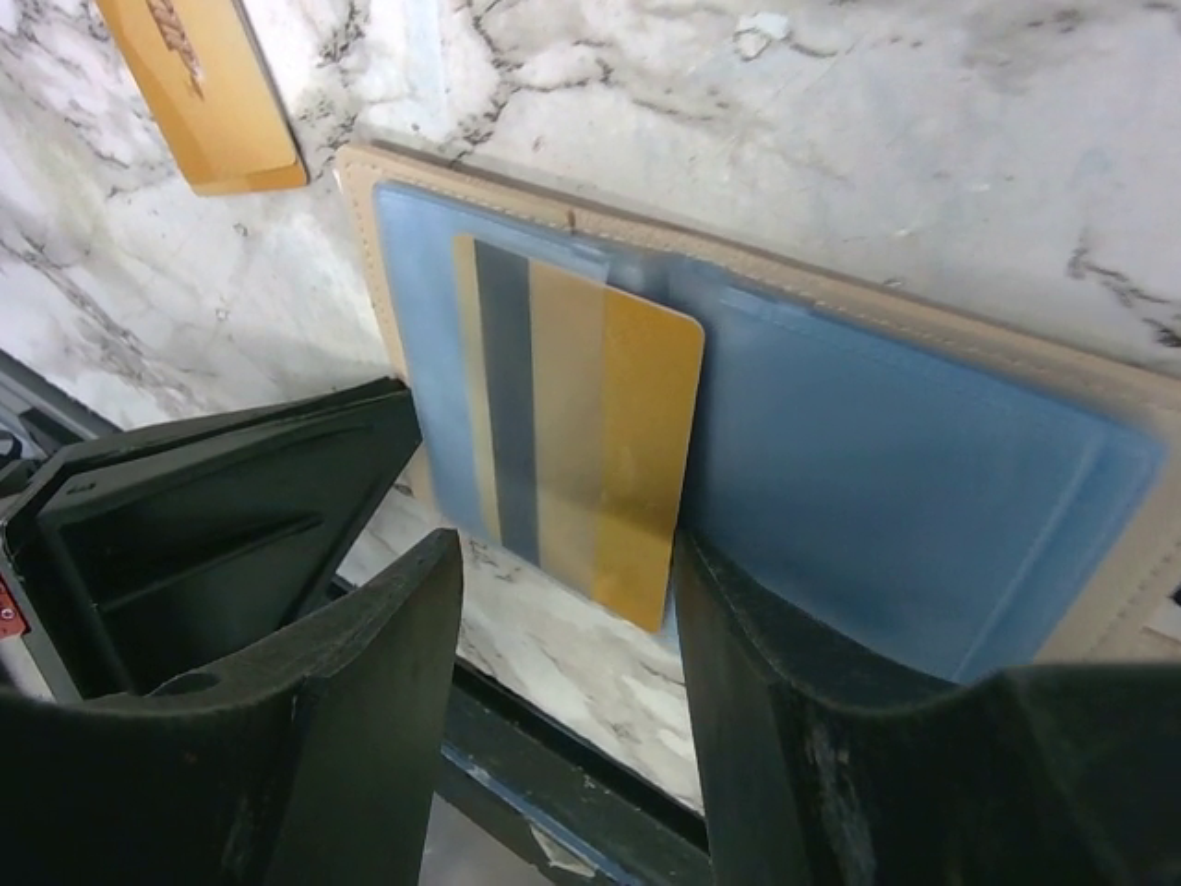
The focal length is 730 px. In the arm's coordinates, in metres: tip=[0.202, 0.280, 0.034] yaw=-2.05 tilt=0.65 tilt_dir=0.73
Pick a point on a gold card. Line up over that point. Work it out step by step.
Gold card: at (194, 63)
Where the gripper would land: (602, 507)
Gap right in the picture ≈ -0.113 m
Gap up in the picture ≈ 0.077 m
Picture right, in the arm's axes = (cos(yaw), sin(yaw)) = (cos(-2.05), sin(-2.05)) = (-0.461, -0.887)
Picture up, in the arm's axes = (-sin(yaw), cos(yaw)) = (0.887, -0.461)
Move = gap right × picture right + gap up × picture up = -0.113 × (-0.461, -0.887) + 0.077 × (0.887, -0.461) = (0.120, 0.065) m
Goal = tip + move = (0.202, 0.280) + (0.120, 0.065) = (0.322, 0.345) m
Length of the move = √(0.120² + 0.065²) = 0.136 m
Lined up before moving (within 0.02 m)? 0.136 ≥ 0.02, so no
